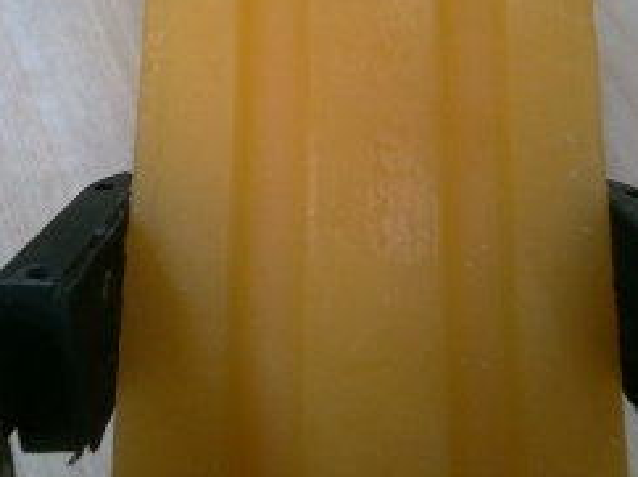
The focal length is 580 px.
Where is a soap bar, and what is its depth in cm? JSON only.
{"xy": [365, 135], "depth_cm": 7.9}
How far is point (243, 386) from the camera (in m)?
0.07
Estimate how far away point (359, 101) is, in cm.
7.9
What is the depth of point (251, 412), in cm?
7.4
